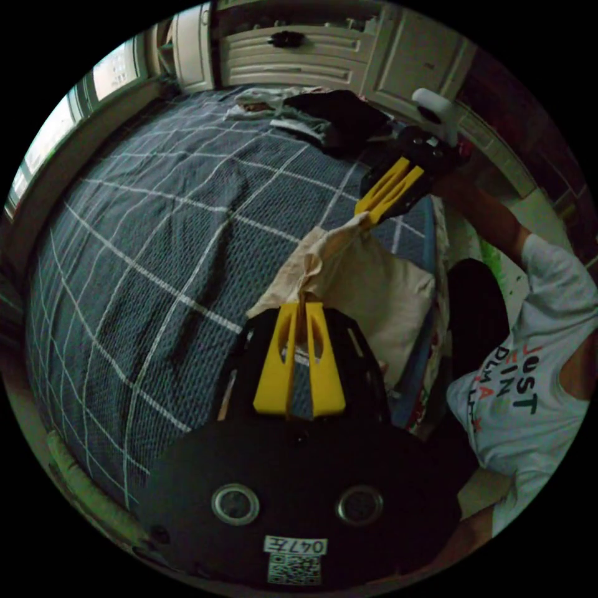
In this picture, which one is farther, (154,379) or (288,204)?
(288,204)

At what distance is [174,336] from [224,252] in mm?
218

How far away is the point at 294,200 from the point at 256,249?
19.3 cm

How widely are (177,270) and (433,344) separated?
670 mm

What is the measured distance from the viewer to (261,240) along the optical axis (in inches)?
15.52

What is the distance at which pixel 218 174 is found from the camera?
44.8 centimetres

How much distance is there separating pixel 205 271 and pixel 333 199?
403 millimetres

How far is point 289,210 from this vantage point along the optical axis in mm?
430

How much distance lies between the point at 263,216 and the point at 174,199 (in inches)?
12.62

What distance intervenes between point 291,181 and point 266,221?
18.5 cm

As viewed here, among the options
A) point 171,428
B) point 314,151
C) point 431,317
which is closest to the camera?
point 171,428

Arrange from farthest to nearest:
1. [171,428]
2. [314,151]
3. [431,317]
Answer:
[314,151], [431,317], [171,428]

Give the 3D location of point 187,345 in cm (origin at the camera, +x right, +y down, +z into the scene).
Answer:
(-23.7, 8.4, 31.2)

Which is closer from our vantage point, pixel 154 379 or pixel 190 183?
pixel 154 379

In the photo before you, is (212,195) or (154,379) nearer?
(154,379)

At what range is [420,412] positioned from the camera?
0.323m

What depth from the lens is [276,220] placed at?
415 mm

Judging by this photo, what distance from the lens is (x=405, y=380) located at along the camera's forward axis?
331 mm

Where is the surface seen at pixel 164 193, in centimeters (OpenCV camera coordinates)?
(-46.6, -37.6, 41.1)

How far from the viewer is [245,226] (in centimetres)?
39.9

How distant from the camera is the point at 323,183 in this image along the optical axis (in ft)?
1.556

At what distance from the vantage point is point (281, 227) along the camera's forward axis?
410 mm

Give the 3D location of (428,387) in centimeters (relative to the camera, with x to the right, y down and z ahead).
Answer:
(32.2, 20.9, 34.8)
